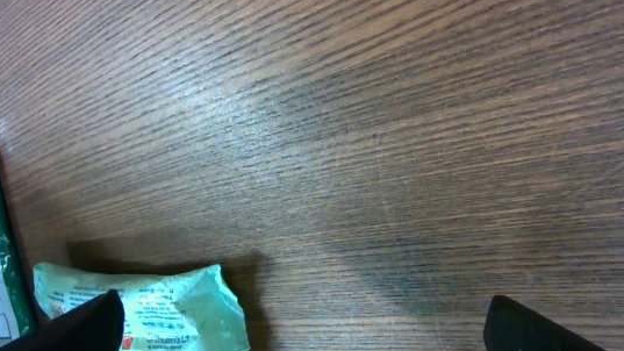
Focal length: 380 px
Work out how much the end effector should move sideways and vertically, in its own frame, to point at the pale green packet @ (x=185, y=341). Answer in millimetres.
left: 44 mm and down: 42 mm
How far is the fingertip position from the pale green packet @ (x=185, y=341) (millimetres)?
67 mm
